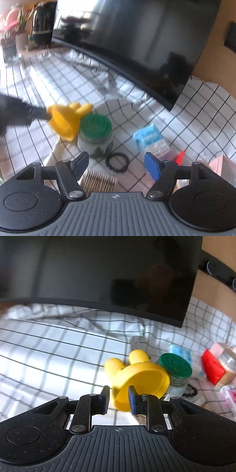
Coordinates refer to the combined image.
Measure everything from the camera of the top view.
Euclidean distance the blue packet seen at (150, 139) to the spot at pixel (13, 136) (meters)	0.359
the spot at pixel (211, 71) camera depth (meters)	0.319
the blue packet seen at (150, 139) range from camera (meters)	0.308
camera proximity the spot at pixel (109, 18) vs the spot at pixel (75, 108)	spot at pixel (75, 108)
